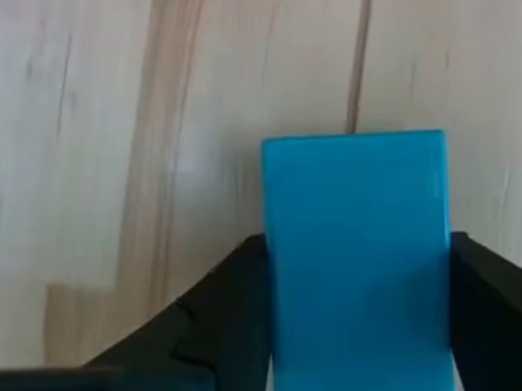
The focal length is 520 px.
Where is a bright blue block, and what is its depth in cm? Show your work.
Position in the image: (356, 186)
Edge pixels: (274, 303), (447, 294)
Size in the image = sqrt((447 - 274)**2 + (303 - 294)**2) = 173 px
Actual size ~ 3.0 cm
Distance = focal length * actual size / size in the image = 520 * 3.0 / 173 = 9.0 cm
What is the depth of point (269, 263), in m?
0.093
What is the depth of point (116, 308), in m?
0.107
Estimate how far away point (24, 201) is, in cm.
10.5
